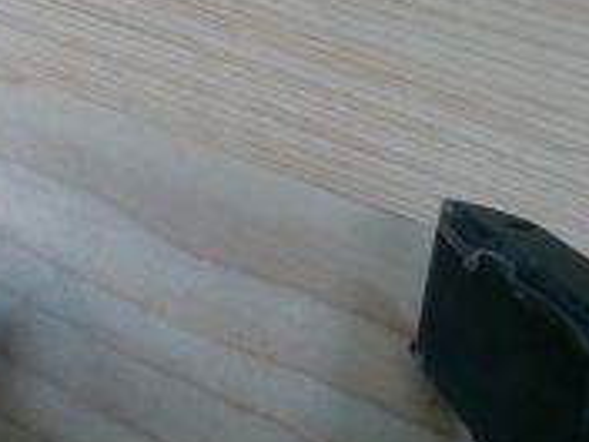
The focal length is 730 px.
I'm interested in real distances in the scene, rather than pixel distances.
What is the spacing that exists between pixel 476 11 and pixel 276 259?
0.068 m

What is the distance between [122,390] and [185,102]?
0.171ft

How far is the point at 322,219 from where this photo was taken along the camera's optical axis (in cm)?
12.1

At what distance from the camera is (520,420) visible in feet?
0.262

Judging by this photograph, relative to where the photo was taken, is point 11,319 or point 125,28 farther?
point 125,28

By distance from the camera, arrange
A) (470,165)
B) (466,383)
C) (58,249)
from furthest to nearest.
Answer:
1. (470,165)
2. (58,249)
3. (466,383)

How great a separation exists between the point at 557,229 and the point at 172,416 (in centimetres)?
6.9

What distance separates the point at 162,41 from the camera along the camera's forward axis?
0.132 m

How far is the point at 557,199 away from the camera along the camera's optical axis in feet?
0.430

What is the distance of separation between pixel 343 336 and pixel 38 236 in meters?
0.049

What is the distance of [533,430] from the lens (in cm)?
7.8

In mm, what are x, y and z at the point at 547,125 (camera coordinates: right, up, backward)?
(42, 17, -139)

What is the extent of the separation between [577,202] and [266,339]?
0.058m

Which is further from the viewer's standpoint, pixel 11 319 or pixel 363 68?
pixel 363 68

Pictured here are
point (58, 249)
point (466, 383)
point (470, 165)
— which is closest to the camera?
point (466, 383)

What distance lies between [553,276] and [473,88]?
6.9 centimetres

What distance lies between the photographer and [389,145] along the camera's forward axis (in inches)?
5.13

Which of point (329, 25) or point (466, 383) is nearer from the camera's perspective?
point (466, 383)

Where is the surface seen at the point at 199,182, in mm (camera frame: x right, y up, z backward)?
(-16, 6, -119)

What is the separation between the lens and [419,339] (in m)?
0.111

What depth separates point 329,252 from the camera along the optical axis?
11.8 centimetres

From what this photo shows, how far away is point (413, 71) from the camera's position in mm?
139

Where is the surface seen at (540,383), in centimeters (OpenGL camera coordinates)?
(2.3, -1.6, -7.7)
